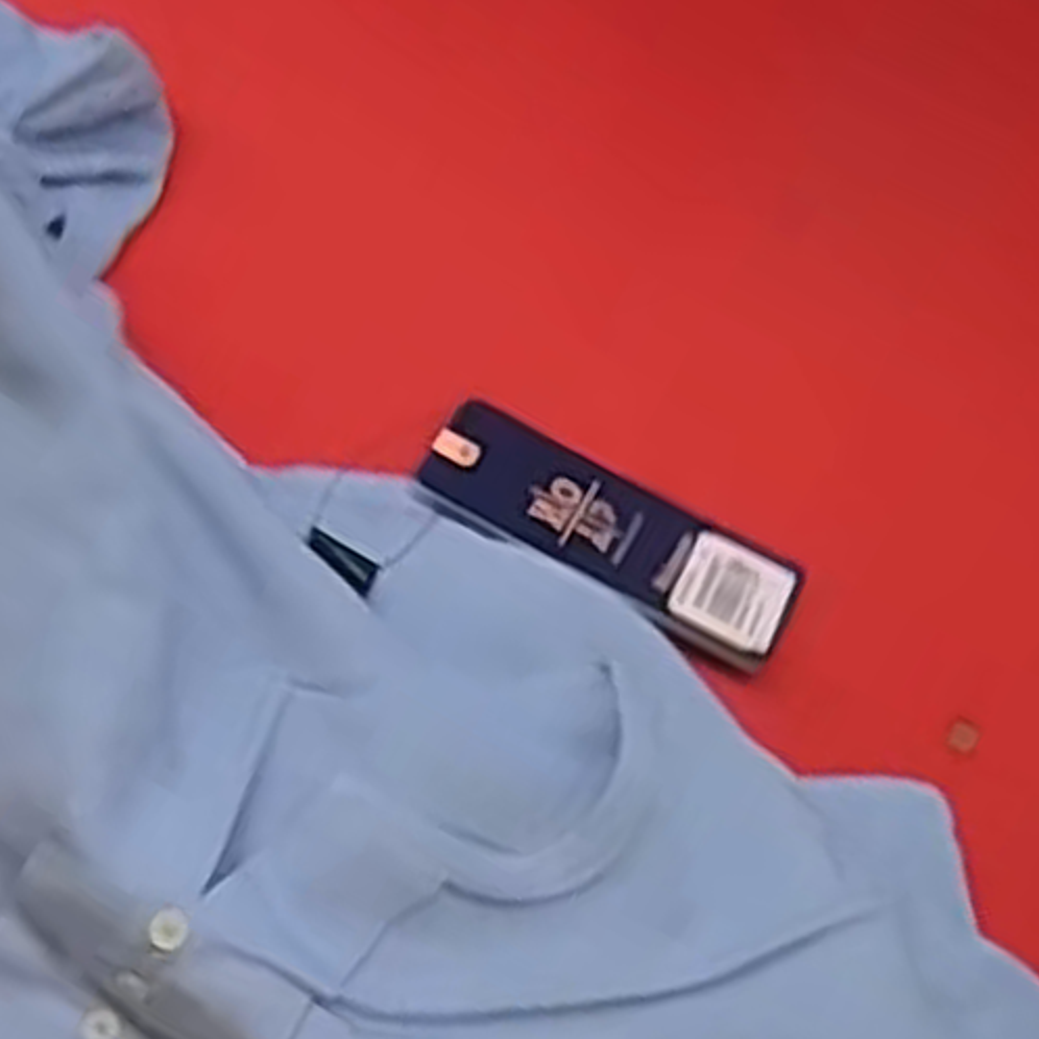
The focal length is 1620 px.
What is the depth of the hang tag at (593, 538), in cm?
50.2
